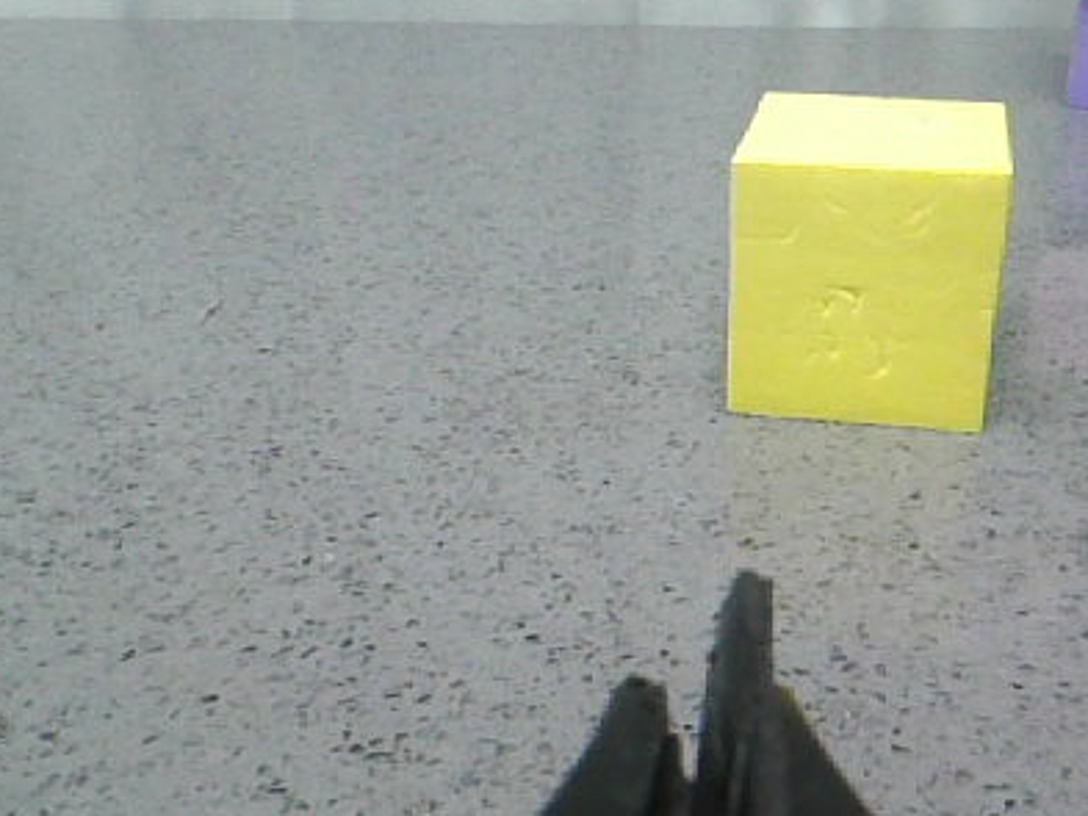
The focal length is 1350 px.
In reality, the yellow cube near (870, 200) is fifty-nine millimetres wide.
